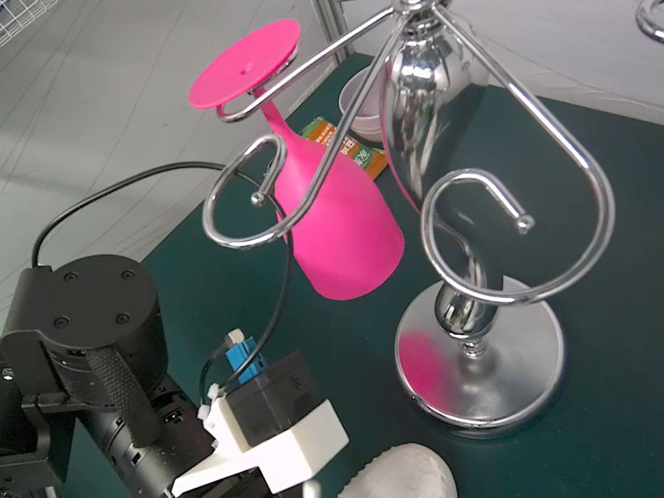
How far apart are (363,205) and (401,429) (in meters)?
0.20

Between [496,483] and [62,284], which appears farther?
[496,483]

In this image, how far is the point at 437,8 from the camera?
0.23 metres

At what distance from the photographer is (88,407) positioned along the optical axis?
0.721 ft

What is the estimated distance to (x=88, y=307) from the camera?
205 mm

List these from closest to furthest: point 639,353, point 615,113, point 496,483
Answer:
point 496,483 < point 639,353 < point 615,113

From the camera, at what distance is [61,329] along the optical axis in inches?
7.72

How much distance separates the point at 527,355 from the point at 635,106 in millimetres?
327

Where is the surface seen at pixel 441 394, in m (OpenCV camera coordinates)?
(0.095, 0.121, 0.389)

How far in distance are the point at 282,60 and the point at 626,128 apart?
44.3 centimetres

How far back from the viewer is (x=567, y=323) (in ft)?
1.37

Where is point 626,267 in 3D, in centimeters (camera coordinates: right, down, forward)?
(27.2, 1.9, 43.6)

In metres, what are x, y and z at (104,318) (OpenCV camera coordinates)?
(-0.111, 0.032, 0.204)

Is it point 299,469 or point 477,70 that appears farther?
point 477,70

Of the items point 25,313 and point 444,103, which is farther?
point 444,103

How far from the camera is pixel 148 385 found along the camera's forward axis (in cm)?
23.2

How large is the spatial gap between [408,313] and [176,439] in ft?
0.92

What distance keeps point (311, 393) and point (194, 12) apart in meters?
0.62

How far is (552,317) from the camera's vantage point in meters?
0.40

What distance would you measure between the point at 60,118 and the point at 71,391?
0.49 meters

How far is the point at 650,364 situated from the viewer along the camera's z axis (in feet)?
1.24

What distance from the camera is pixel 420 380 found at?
402mm

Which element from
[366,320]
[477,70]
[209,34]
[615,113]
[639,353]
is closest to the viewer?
[477,70]
